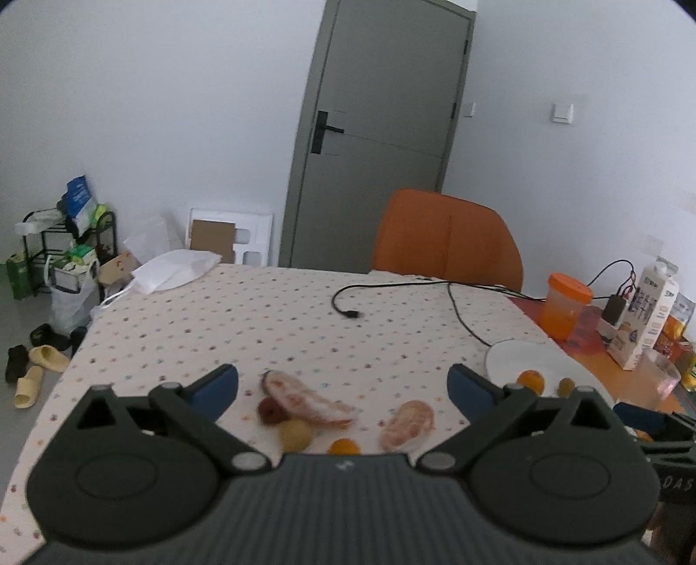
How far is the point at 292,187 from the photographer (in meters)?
1.623

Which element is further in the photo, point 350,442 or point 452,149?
point 452,149

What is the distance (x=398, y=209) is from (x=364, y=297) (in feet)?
1.134

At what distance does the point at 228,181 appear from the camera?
154.6cm

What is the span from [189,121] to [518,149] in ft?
5.180

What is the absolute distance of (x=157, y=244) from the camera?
1379 millimetres

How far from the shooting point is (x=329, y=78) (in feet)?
4.589

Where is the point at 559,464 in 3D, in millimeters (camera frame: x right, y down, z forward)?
(45, 37, 49)

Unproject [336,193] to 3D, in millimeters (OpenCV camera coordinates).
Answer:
(-42, -521, 1691)

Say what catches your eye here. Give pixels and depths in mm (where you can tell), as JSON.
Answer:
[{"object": "milk carton", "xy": [644, 317]}, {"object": "orange chair", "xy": [448, 239], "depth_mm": 861}, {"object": "small orange fruit", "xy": [344, 447], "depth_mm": 230}, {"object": "white bag", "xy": [174, 272], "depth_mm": 420}, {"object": "plate", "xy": [518, 357], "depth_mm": 382}, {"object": "yellow fruit", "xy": [295, 433], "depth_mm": 233}]

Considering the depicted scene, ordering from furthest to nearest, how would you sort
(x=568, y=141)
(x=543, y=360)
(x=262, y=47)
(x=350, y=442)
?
(x=262, y=47) > (x=568, y=141) > (x=543, y=360) > (x=350, y=442)

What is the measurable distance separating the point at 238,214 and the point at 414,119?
109.7cm

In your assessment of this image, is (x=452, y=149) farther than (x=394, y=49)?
Yes

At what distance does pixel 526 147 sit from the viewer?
43.91 inches

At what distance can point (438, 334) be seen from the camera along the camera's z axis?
0.453 m

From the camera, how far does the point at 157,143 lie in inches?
53.18

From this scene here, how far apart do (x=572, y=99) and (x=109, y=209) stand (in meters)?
2.259

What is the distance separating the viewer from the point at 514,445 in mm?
59
